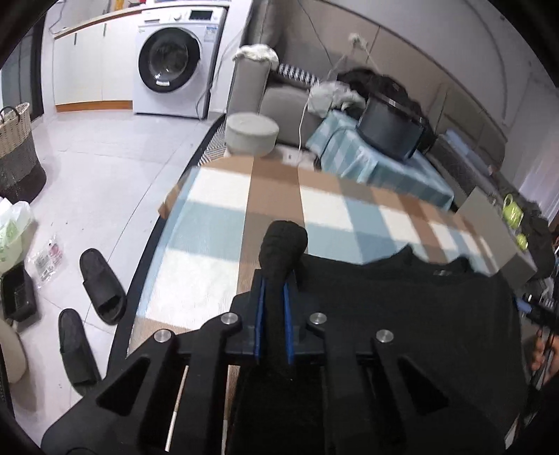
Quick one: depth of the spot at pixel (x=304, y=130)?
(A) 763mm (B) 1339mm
B
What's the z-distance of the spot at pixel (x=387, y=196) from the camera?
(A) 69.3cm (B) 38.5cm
B
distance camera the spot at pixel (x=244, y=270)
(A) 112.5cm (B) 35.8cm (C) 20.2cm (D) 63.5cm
C
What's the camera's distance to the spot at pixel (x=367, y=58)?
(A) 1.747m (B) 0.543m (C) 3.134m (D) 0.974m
A
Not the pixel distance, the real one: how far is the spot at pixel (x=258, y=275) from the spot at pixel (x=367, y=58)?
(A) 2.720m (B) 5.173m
A
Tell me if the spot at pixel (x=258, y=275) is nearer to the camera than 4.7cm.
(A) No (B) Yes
A
